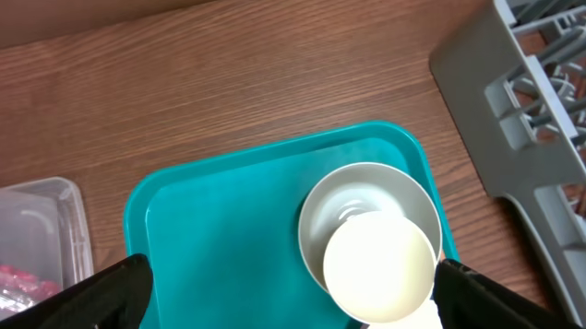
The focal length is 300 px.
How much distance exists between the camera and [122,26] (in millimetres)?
345

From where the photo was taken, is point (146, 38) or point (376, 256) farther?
point (146, 38)

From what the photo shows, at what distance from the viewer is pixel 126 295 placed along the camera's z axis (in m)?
0.082

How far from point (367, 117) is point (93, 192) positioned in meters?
0.299

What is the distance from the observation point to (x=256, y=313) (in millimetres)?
285

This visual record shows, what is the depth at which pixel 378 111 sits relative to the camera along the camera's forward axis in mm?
321

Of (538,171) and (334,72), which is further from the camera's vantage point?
(334,72)

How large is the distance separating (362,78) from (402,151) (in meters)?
0.092

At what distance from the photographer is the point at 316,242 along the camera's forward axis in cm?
28.3

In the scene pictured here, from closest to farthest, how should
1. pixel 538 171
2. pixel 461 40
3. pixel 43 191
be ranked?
pixel 538 171
pixel 461 40
pixel 43 191

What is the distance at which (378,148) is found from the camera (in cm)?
30.9

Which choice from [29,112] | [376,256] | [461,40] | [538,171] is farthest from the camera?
[29,112]

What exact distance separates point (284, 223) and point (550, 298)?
0.263 meters

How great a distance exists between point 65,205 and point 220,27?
0.254 metres

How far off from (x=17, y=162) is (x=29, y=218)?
66mm

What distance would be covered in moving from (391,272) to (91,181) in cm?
30.6

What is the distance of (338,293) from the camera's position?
0.690 feet

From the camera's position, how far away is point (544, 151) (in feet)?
0.724

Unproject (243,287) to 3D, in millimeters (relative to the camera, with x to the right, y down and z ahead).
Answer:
(-48, 120, 289)

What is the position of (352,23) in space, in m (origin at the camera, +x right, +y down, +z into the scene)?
(0.068, -0.161, 0.341)

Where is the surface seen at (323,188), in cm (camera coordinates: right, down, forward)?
(2.8, 2.2, 27.5)

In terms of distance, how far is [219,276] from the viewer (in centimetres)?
29.2

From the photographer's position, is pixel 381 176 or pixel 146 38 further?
pixel 146 38
